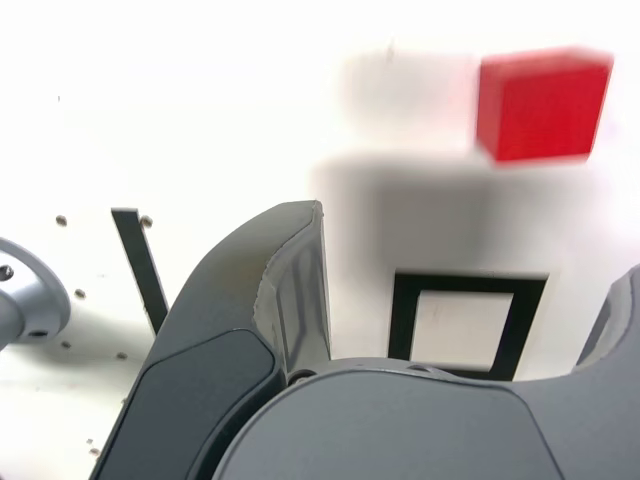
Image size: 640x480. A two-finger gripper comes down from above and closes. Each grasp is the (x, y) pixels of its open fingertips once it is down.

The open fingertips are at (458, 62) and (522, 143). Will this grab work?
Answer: No

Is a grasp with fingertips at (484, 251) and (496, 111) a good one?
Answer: No

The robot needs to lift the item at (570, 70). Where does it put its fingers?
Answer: [[511, 180], [548, 2]]

